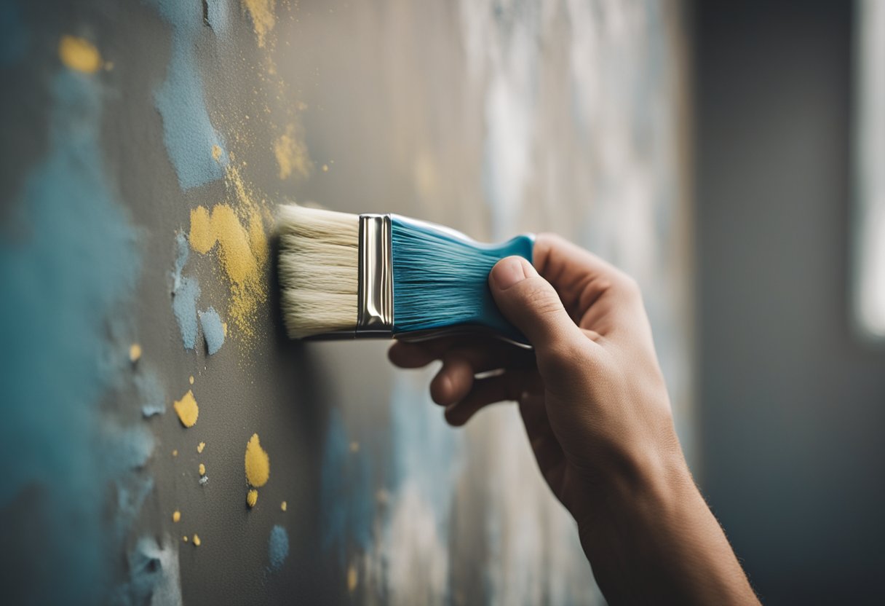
| est. length of the paintbrush (m) | 0.129 |
| the paintbrush physical width (m) | 0.062 |
| the white bristles long side (m) | 0.063 |
| the metal ferrule at <375, 277> overall length (m) | 0.063 |
